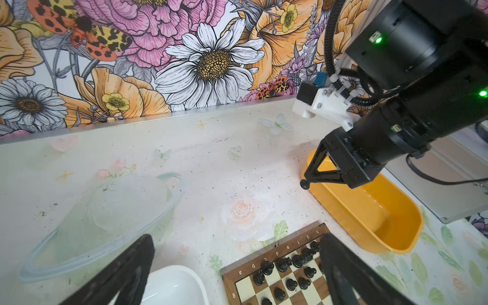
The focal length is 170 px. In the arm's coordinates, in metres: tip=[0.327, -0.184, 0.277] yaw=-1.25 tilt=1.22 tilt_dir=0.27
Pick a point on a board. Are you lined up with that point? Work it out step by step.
Board: at (244, 292)
Where the gripper would land, going straight down: (213, 294)
Error right in the image ≈ 0.050 m
Error up in the image ≈ 0.001 m
Image right, in the arm's axes = (cos(yaw), sin(yaw)) = (cos(-1.25), sin(-1.25)) = (0.315, -0.949)
Image up, in the arm's axes = (-sin(yaw), cos(yaw)) = (0.949, 0.315)
Move = error right × image right + error up × image up = 0.050 × (0.315, -0.949) + 0.001 × (0.949, 0.315) = (0.017, -0.047) m
Goal = tip + move = (0.327, -0.184) + (0.017, -0.047) = (0.344, -0.231) m
Length of the move = √(0.017² + (-0.047)²) = 0.050 m
Lined up (within 0.02 m)? 0.050 ≥ 0.02, so no
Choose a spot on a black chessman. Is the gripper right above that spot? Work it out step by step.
Black chessman: at (268, 266)
Where the gripper would land, going straight down: (213, 294)
Error right in the image ≈ 0.089 m
Error up in the image ≈ 0.034 m
Image right, in the arm's axes = (cos(yaw), sin(yaw)) = (cos(-1.25), sin(-1.25)) = (0.315, -0.949)
Image up, in the arm's axes = (-sin(yaw), cos(yaw)) = (0.949, 0.315)
Move = error right × image right + error up × image up = 0.089 × (0.315, -0.949) + 0.034 × (0.949, 0.315) = (0.060, -0.074) m
Goal = tip + move = (0.327, -0.184) + (0.060, -0.074) = (0.387, -0.258) m
Length of the move = √(0.060² + (-0.074)²) = 0.095 m
Lined up (within 0.02 m)? 0.095 ≥ 0.02, so no
